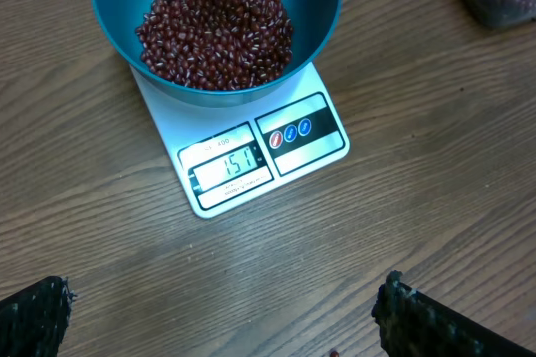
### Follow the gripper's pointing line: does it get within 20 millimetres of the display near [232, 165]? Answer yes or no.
No

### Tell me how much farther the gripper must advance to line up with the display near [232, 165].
Close to 0.186 metres.

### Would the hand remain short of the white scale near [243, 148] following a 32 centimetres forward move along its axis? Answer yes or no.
No

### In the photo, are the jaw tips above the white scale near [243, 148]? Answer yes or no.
No.

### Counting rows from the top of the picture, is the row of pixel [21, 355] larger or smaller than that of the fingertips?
The row number is larger for pixel [21, 355].

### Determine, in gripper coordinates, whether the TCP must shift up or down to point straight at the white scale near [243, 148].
Move the gripper down.

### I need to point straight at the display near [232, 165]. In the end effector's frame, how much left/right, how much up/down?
Move the gripper 0.004 metres to the right and 0.039 metres down.

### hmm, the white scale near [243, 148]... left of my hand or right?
Right, judging by the image.

